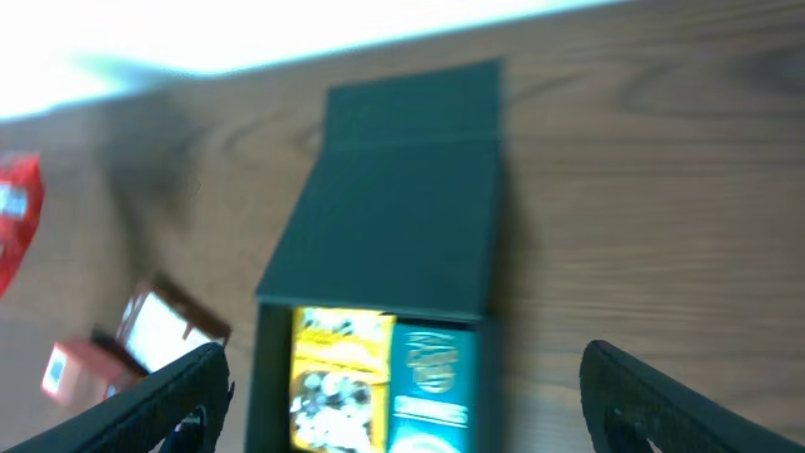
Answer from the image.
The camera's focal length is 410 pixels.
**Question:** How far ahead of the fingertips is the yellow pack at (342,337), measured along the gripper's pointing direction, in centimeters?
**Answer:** Approximately 22.4 cm.

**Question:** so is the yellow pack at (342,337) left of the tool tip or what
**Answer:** yes

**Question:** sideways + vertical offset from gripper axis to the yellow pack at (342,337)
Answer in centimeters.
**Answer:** 5.3 cm left, 17.8 cm down.

